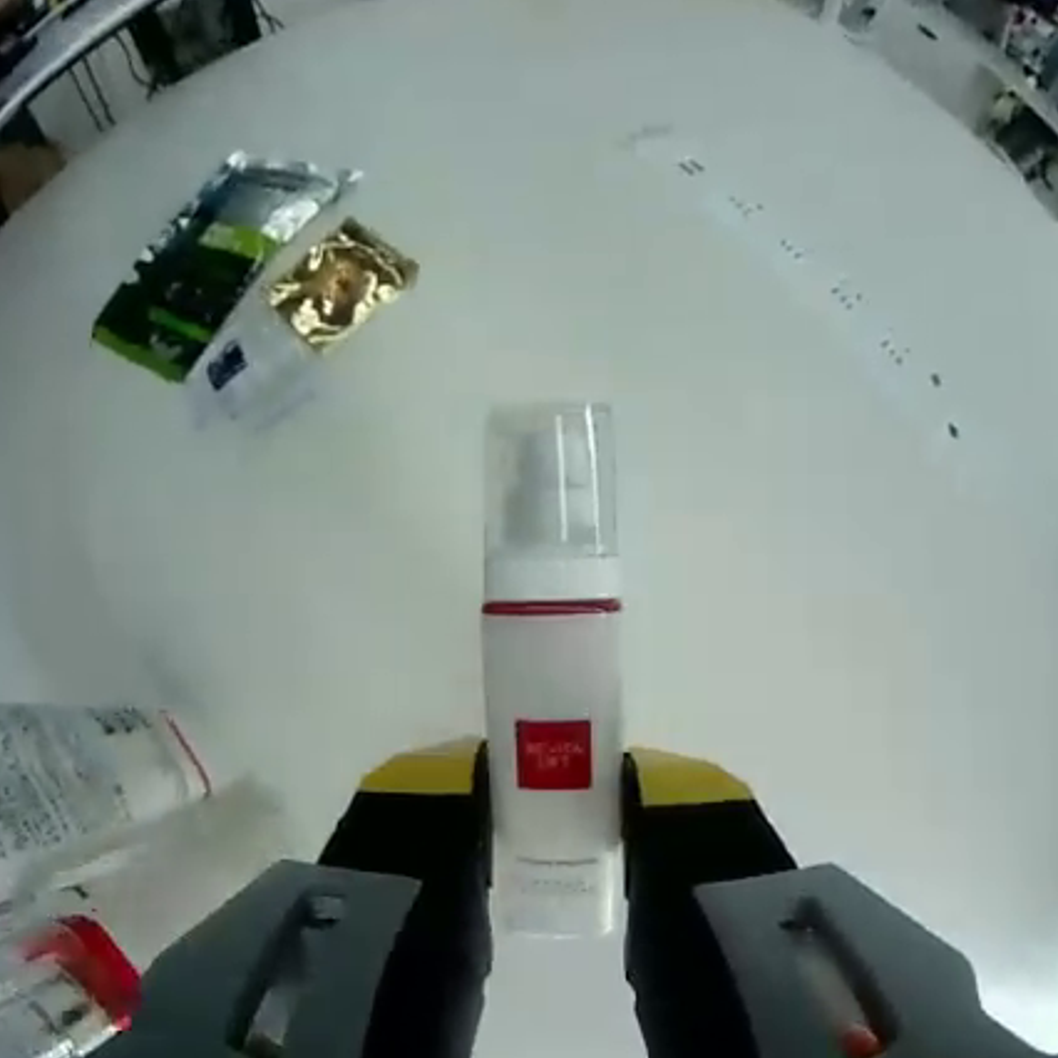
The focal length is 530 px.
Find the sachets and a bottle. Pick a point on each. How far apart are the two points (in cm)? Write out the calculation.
Sachets: at (199, 269), depth ≈ 22.2 cm
Bottle: at (552, 664), depth ≈ 10.0 cm
Gap across the image ≈ 26.3 cm
Depth gap = 22.2 - 10.0 = 12.2 cm
Straight-line distance = sqrt(gap across the image^2 + depth gap^2) = sqrt(26.3^2 + 12.2^2) = 29.0 cm
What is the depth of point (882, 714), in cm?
19.7
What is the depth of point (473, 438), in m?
0.211
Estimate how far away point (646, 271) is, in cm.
24.4
